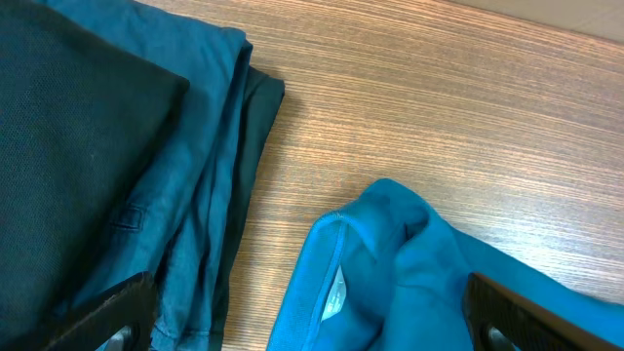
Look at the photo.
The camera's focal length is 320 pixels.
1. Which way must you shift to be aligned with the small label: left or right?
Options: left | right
right
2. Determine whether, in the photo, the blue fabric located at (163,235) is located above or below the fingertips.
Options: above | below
above
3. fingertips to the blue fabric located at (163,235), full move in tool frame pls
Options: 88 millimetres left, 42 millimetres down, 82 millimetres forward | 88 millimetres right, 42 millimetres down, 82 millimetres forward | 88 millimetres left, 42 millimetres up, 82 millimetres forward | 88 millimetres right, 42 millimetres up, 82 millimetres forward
88 millimetres left, 42 millimetres down, 82 millimetres forward
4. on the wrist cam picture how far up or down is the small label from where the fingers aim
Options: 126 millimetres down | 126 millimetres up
126 millimetres down
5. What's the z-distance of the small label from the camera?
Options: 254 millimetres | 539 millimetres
254 millimetres
